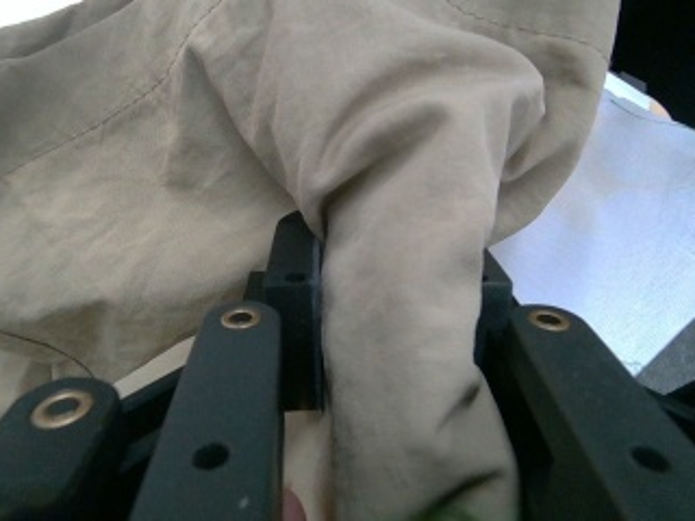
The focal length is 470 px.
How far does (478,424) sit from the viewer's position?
0.220 feet

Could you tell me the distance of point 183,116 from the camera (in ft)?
0.40

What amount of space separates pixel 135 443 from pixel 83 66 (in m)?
0.11

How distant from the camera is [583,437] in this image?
52 millimetres

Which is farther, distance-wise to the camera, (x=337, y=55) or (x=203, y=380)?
(x=337, y=55)

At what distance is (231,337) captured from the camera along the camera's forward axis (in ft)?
0.23

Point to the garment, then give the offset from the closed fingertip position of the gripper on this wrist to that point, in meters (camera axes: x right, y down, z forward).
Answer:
(146, 196), offset (-0.055, -0.012, 0.014)

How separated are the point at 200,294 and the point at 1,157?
0.07 m

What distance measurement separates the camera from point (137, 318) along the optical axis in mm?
110

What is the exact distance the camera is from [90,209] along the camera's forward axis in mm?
120

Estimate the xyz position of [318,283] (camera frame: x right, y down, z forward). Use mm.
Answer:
(-5, 4, 82)

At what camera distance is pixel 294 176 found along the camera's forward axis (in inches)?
3.80

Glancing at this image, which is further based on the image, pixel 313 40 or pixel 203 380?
pixel 313 40

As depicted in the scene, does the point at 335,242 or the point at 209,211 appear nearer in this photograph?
the point at 335,242

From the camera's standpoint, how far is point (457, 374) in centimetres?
6.7

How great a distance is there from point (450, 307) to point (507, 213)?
0.141 ft

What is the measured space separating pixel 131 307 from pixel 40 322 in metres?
0.02

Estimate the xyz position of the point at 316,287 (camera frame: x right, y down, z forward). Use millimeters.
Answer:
(-5, 5, 80)
